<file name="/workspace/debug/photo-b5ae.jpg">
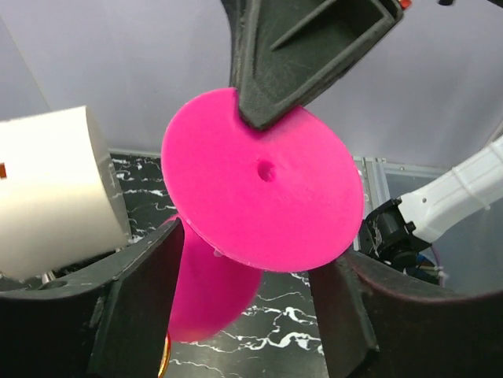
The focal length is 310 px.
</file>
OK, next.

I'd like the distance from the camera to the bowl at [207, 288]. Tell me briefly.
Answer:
Close to 174 millimetres.
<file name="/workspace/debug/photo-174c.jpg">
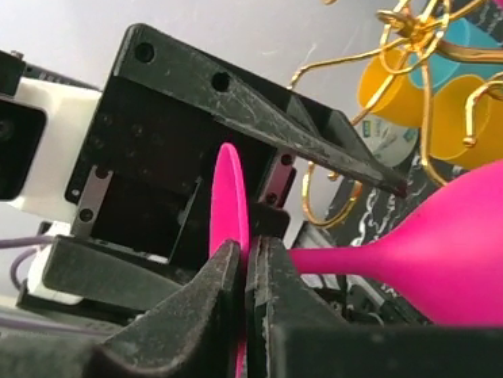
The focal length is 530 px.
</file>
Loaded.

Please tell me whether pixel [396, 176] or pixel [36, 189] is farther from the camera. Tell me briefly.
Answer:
Farther: pixel [36, 189]
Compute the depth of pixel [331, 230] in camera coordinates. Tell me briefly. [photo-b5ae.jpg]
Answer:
100 millimetres.
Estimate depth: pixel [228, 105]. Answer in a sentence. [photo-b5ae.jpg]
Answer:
I'd estimate 114 millimetres.
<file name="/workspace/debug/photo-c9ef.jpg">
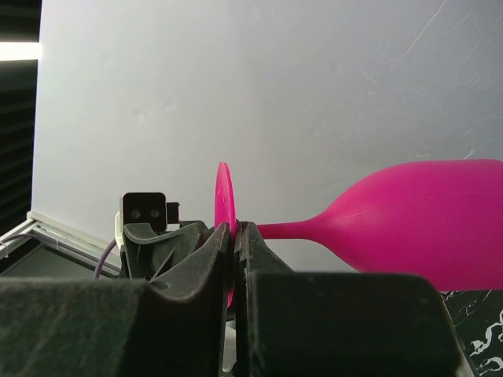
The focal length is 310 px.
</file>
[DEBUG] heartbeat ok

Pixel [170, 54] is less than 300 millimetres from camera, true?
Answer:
No.
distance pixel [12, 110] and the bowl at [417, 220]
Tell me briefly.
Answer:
About 2762 millimetres.
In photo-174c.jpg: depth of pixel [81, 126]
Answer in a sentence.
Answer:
The camera is 235 millimetres from pixel [81, 126].
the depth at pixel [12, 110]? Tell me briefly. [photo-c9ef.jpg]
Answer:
Somewhere near 2177 millimetres.
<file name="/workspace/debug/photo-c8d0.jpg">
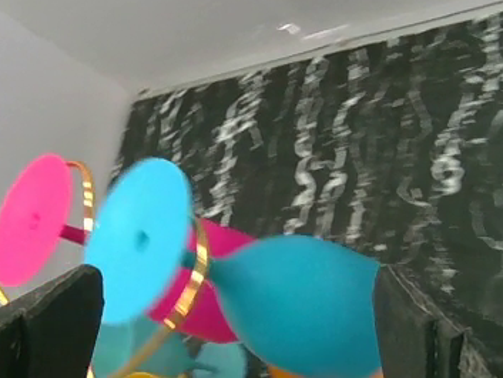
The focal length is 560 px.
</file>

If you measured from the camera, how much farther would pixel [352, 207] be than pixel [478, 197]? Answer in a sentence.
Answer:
I'd say 84 millimetres.
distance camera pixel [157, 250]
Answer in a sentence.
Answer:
That's 233 millimetres.
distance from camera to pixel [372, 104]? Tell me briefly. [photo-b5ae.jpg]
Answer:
Approximately 628 millimetres.
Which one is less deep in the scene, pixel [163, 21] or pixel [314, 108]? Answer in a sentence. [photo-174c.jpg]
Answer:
Pixel [314, 108] is in front.
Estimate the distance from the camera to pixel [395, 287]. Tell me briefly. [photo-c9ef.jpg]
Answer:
Roughly 33 millimetres.
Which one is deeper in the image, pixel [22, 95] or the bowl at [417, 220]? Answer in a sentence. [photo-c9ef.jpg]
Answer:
It's pixel [22, 95].
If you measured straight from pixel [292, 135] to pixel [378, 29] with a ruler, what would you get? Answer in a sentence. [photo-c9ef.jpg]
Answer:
That's roughly 214 millimetres.
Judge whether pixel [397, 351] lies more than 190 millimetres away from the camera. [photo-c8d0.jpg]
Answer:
No.
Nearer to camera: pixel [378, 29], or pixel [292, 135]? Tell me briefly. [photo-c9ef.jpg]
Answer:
Pixel [378, 29], it seems.
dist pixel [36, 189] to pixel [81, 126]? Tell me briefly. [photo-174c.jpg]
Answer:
About 33 millimetres apart.
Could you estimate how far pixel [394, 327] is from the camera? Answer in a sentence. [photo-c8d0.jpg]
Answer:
Pixel [394, 327] sits about 126 millimetres away.
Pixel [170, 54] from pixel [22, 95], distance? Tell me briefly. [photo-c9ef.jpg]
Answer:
Around 2266 millimetres, point to point.
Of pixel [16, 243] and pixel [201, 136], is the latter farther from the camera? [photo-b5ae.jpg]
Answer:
No.
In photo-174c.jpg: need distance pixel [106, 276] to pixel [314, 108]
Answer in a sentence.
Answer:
It's about 116 millimetres.
